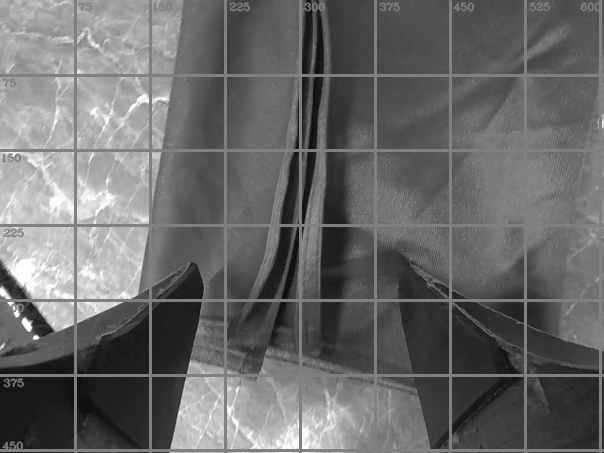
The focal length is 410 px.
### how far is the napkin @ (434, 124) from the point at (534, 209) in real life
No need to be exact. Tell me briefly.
roughly 48 mm

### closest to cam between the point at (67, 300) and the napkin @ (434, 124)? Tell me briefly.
Closer: the napkin @ (434, 124)

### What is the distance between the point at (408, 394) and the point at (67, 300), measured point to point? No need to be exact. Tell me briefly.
159 mm

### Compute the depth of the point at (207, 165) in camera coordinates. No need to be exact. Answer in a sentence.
I'd say 173 mm.

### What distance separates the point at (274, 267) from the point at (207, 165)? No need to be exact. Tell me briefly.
Estimated: 52 mm.

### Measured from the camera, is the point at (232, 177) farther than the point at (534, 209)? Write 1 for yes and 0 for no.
1

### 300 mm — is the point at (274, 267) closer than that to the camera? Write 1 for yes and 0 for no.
1

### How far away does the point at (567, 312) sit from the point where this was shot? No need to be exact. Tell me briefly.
Close to 147 mm.

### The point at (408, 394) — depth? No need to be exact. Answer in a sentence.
I'd estimate 157 mm.

